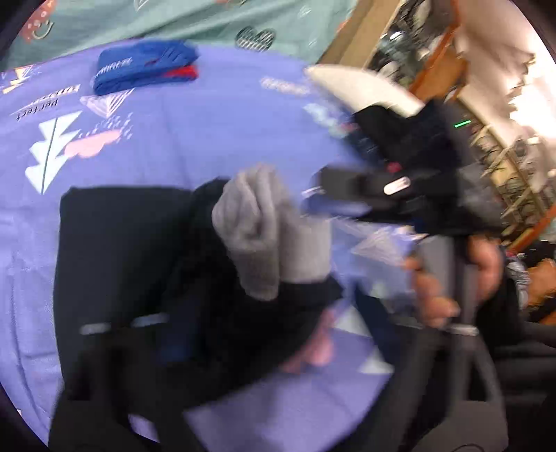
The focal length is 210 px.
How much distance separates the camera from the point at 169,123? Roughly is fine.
approximately 27 centimeters
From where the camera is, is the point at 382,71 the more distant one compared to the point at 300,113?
yes
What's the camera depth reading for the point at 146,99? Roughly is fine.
approximately 27 centimeters
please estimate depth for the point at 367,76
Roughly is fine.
approximately 61 centimeters
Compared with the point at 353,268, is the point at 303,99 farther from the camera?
yes
